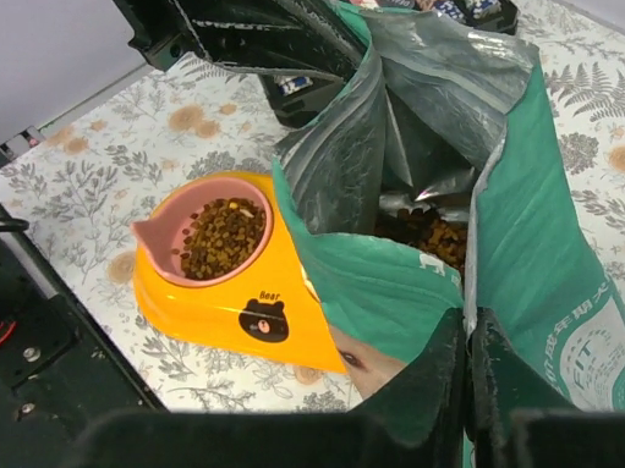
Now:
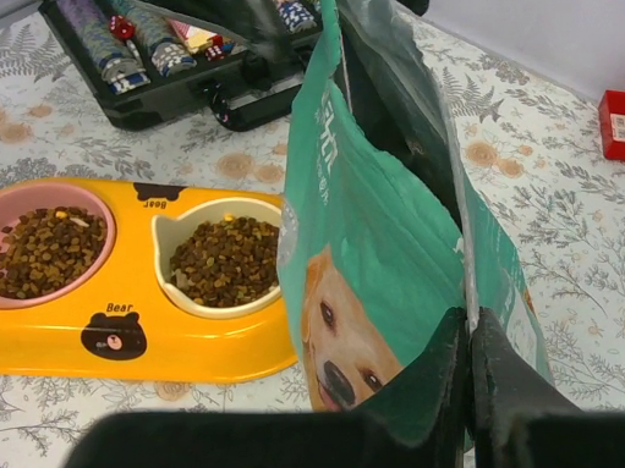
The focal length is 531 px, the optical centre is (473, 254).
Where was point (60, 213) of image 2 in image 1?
[233, 204]
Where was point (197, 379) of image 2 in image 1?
[328, 367]
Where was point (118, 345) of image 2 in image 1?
[266, 329]
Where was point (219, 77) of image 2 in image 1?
hidden
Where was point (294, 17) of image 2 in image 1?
[444, 16]
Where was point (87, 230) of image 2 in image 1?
[251, 220]
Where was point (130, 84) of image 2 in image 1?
[295, 86]
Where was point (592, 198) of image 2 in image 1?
out of view
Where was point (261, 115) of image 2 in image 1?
hidden
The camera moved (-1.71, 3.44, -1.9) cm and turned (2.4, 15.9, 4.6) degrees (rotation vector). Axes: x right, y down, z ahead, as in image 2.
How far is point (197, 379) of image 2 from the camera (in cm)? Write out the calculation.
Match in image 1: (328, 367)
Lens distortion: small
Without the rotation = (328, 367) rotated by (-2.4, -15.9, -4.6) degrees = (162, 426)
Shift in y = 426 - 379 = 47 px
Pixels from centre = 426 - 254 = 172 px
Depth = (focal length · move down - pixels from centre · move ahead) / shift = (531 · 3.44 - 172 · (-1.9)) / 47 = (1826.64 - (-326.8)) / 47 = 2153.44 / 47 = 45.8 cm
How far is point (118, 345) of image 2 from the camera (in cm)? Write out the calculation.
Match in image 1: (266, 329)
Lens distortion: small
Without the rotation = (266, 329) rotated by (-2.4, -15.9, -4.6) degrees = (77, 393)
Shift in y = 393 - 345 = 48 px
Pixels from centre = 393 - 254 = 139 px
Depth = (focal length · move down - pixels from centre · move ahead) / shift = (531 · 3.44 - 139 · (-1.9)) / 48 = (1826.64 - (-264.1)) / 48 = 2090.74 / 48 = 43.6 cm
